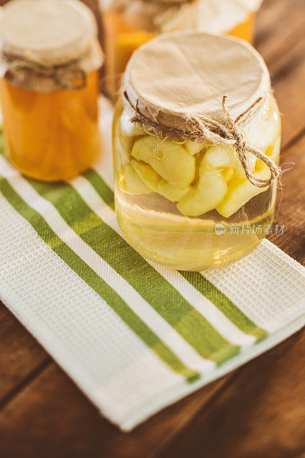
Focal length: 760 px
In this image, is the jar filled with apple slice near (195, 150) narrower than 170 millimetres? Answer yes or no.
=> Yes.
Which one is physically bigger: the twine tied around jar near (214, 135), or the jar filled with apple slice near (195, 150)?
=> jar filled with apple slice
